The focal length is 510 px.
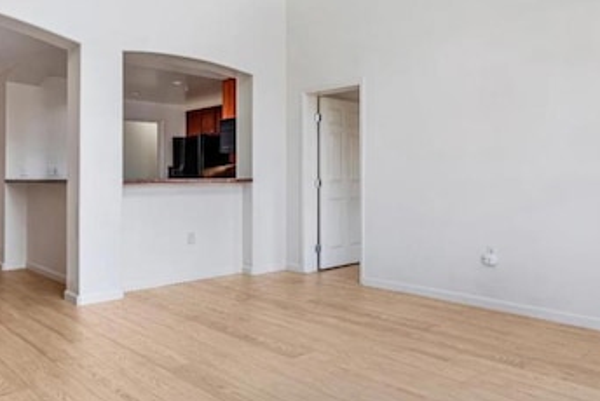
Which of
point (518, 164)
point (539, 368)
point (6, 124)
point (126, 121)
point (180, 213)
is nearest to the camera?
point (539, 368)

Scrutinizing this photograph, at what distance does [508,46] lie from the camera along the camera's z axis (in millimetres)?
3668

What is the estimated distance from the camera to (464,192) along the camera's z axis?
405cm

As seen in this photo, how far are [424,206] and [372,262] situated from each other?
0.83 meters

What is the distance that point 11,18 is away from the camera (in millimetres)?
4109

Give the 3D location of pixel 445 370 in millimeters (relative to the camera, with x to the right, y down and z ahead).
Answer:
(798, 917, 2755)

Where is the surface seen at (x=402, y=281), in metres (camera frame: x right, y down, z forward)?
(0.94, 0.73, 4.61)

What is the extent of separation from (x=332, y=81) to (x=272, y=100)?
0.78 meters

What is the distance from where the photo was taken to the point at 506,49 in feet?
12.1

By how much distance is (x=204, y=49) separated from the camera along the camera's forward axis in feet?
16.8

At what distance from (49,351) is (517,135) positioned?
11.1 feet

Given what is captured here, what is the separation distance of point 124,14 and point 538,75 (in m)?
3.48

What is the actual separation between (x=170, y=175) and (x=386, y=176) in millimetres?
6484

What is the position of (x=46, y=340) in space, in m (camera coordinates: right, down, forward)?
(-1.57, 0.87, 3.61)

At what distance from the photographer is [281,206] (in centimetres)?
577

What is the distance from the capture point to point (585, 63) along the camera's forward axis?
323cm

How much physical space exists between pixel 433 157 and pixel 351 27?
1594 mm

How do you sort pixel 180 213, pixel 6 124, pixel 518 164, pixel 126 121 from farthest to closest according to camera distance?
pixel 126 121 > pixel 6 124 > pixel 180 213 > pixel 518 164

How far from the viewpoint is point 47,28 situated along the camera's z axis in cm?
424

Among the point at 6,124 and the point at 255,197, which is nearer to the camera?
the point at 255,197

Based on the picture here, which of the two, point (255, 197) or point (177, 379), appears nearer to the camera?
point (177, 379)

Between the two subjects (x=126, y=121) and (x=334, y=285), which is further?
(x=126, y=121)

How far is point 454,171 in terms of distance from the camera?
4112 millimetres
